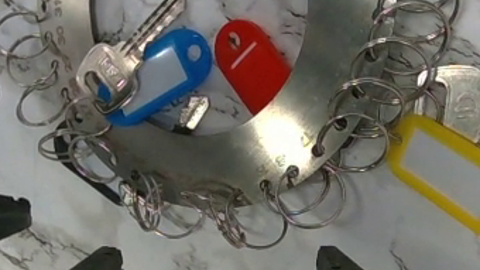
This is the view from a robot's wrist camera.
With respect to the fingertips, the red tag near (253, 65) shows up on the right side of the frame.
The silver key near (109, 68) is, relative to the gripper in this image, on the left.
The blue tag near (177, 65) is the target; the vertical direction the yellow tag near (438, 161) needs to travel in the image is up.
